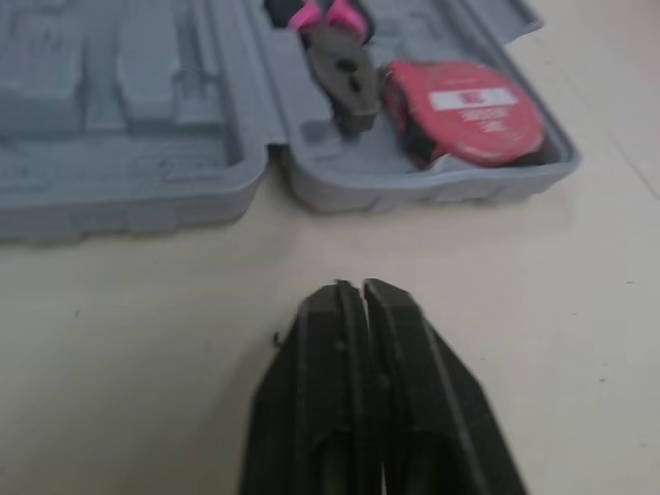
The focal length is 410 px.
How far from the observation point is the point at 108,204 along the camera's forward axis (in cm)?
10.2

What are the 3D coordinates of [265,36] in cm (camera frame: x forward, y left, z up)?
(15.8, 2.5, 8.3)

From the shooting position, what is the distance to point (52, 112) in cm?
11.8

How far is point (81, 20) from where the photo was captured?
148 millimetres

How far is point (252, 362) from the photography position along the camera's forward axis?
11.2cm

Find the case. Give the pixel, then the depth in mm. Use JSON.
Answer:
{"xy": [433, 183], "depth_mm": 136}

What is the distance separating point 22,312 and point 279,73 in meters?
0.110

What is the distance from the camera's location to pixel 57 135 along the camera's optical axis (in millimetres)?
120

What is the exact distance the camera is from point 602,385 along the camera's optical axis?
0.458 ft

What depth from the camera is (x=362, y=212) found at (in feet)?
0.484

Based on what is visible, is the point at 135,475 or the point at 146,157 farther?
the point at 146,157

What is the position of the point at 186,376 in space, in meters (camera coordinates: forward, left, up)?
(0.107, 0.038, -0.034)

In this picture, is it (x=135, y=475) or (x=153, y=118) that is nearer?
(x=135, y=475)

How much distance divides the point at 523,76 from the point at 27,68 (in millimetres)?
191

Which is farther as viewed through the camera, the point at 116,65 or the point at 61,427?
the point at 116,65

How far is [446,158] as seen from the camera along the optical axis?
0.145m

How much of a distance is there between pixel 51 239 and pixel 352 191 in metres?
0.085
